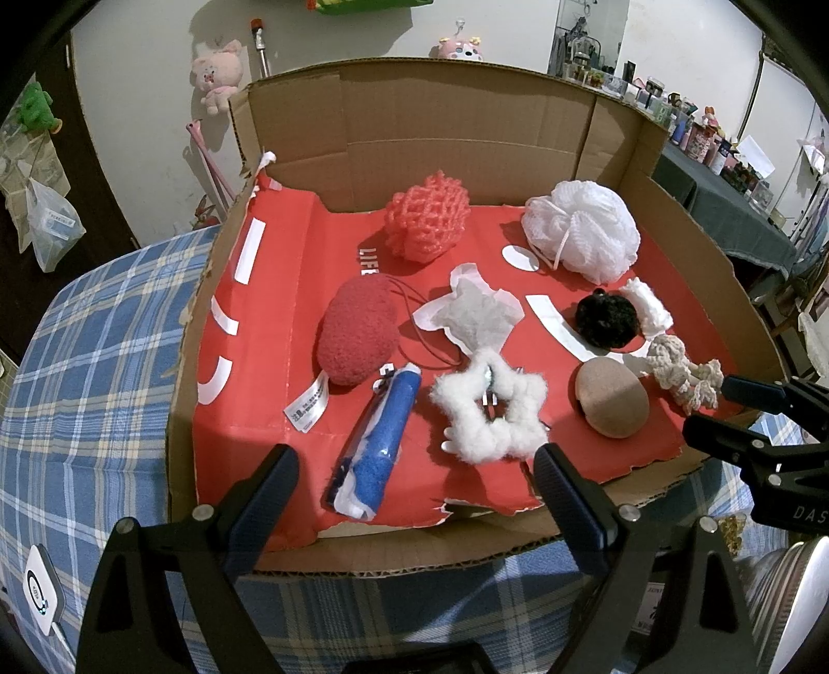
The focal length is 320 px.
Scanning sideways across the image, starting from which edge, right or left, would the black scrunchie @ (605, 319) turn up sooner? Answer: Right.
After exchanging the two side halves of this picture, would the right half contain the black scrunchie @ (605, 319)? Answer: No.
